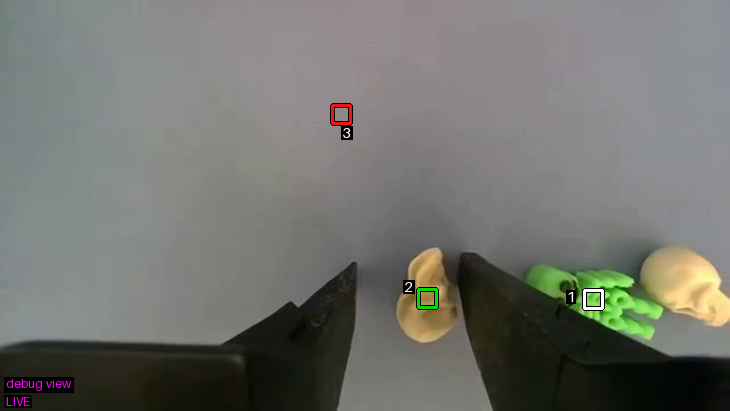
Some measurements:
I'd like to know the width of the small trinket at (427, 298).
15 mm
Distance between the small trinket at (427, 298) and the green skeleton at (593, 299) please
43 mm
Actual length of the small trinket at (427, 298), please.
23 mm
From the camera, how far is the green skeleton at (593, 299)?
96 mm
